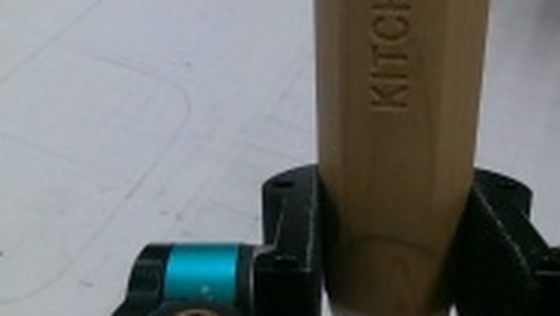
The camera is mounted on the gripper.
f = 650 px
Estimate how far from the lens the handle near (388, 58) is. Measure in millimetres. 82 mm.
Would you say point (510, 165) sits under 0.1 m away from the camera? No.
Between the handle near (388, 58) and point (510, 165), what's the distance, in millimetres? 243 mm.
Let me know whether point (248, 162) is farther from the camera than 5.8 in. Yes.
